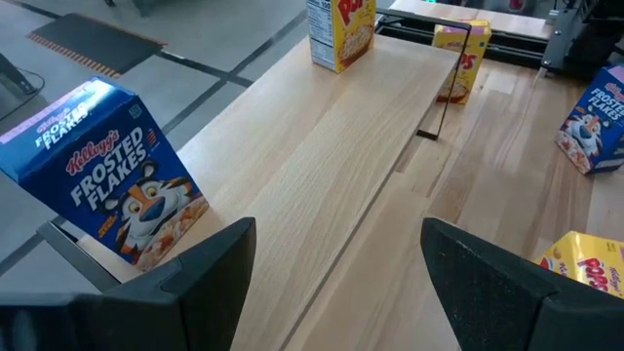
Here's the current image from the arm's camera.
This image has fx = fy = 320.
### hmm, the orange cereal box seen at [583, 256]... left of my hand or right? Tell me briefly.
Right!

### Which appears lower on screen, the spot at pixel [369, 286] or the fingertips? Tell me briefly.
In the photo, the spot at pixel [369, 286] appears lower than the fingertips.

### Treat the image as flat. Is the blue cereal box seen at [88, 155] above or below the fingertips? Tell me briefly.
In the image, the blue cereal box seen at [88, 155] is above the fingertips.

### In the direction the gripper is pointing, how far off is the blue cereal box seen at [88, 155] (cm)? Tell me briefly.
Roughly 6.7 cm ahead of the tips.

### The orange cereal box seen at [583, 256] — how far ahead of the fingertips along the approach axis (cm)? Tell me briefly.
Approximately 10.5 cm.

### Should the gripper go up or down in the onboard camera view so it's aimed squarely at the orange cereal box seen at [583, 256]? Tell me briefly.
Go down to aim at the orange cereal box seen at [583, 256].

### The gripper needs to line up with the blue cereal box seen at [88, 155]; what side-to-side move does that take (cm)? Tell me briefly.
My estimate is 13.3 cm to the left.

